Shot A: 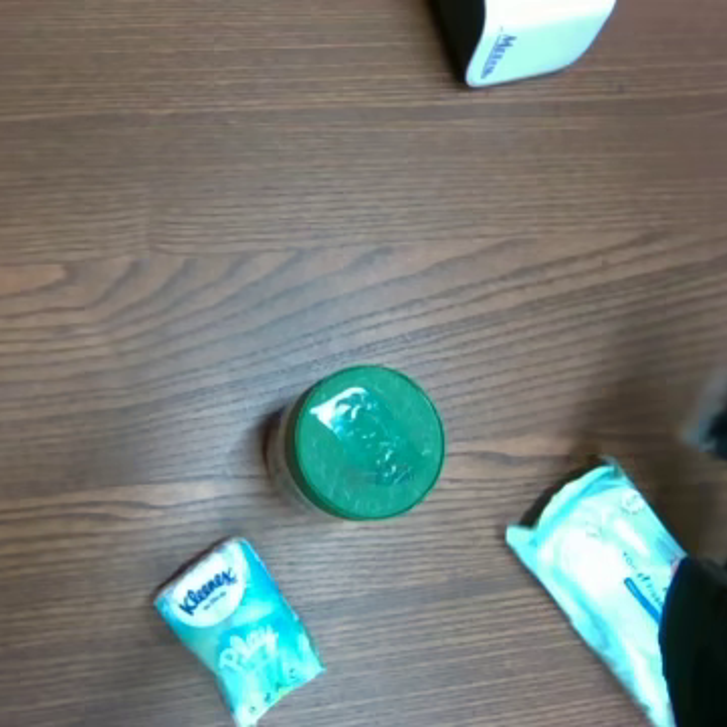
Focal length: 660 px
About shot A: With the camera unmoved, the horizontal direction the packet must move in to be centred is left.
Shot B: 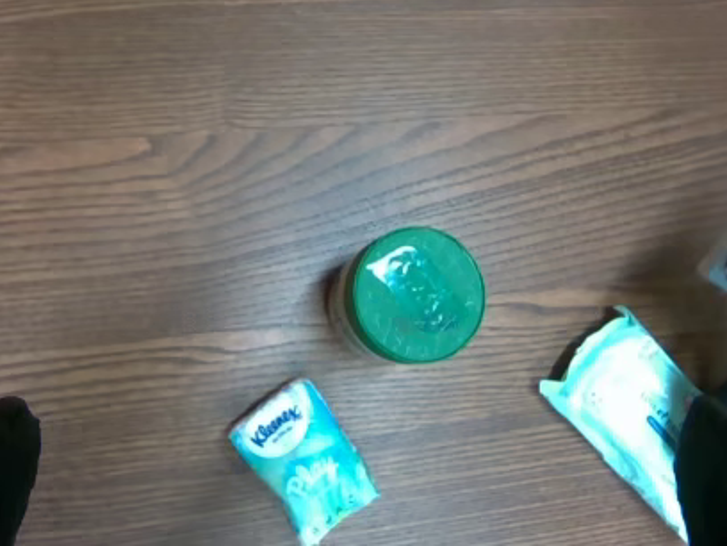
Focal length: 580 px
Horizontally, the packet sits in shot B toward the right.
